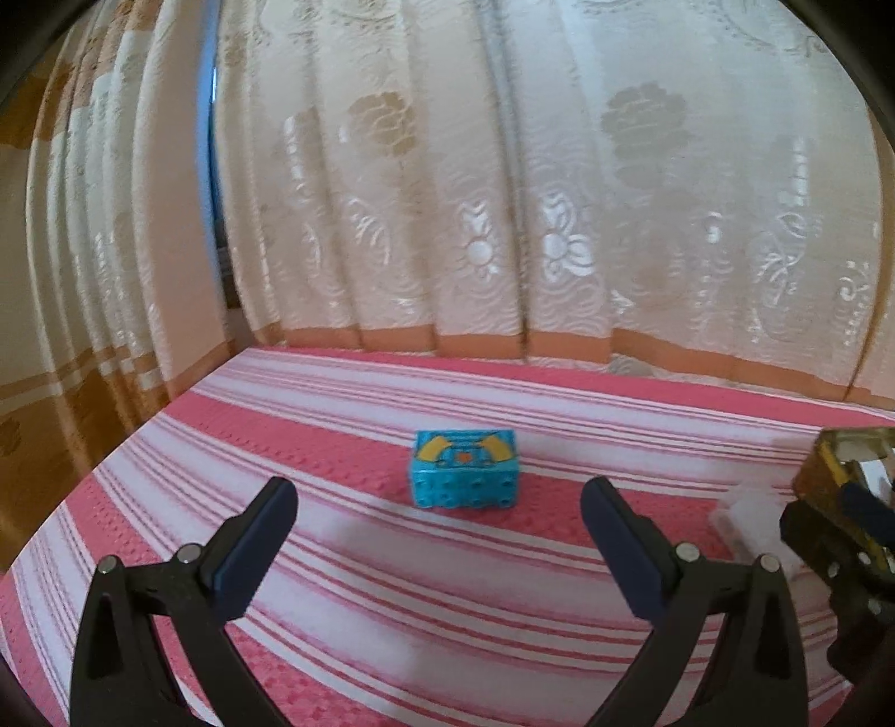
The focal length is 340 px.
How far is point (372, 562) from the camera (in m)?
0.168
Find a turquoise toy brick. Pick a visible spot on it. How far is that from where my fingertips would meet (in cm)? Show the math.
Where the fingertips would meet: pixel (437, 471), depth ≈ 13.1 cm
Turquoise toy brick: pixel (458, 468), depth ≈ 19.0 cm
Ahead = object depth - fingertip depth = 19.0 - 13.1 = 5.9 cm
Right of the fingertips ≈ 1.2 cm
Down from the fingertips ≈ 1.4 cm
Straight-line distance = √(ahead² + right² + down²) = √(5.9² + 1.2² + 1.4²) = 6.2 cm
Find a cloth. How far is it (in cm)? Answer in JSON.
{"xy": [390, 612], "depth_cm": 14.2}
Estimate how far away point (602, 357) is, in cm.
32.5
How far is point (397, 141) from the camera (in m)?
0.279
